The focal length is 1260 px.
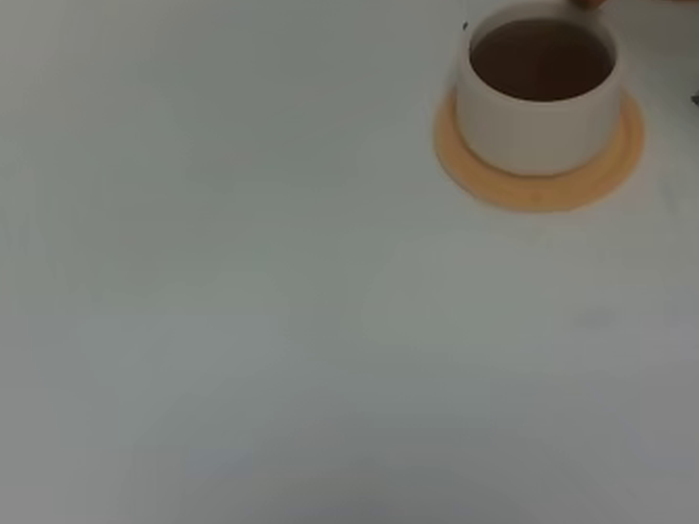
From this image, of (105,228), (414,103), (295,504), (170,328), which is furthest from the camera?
(414,103)

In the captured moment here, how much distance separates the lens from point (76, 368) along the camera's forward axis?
40.6 cm

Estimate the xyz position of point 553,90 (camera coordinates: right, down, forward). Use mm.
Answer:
(71, -59, 449)

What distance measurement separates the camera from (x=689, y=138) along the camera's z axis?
0.455 m

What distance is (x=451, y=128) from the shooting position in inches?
18.05

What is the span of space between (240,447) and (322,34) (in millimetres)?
187

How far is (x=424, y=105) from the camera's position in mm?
472

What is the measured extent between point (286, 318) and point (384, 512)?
0.077m

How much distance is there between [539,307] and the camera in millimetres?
412

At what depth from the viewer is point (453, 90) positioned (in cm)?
46.8

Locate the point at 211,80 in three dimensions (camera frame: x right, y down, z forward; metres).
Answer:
(-0.053, -0.070, 0.487)

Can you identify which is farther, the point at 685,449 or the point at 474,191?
the point at 474,191

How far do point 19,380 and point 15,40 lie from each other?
167 millimetres

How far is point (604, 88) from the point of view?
0.408 metres

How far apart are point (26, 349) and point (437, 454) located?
139 mm

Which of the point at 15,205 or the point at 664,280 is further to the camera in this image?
the point at 15,205

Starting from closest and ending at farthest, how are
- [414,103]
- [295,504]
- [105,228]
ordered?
[295,504], [105,228], [414,103]

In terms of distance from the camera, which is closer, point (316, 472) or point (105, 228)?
point (316, 472)

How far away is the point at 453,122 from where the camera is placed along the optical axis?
18.08 inches

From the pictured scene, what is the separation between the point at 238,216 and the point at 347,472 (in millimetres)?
110

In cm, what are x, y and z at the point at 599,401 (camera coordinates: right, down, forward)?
(7.6, 4.2, 38.9)

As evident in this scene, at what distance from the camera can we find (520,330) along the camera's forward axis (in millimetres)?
407

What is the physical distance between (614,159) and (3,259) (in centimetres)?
21.4
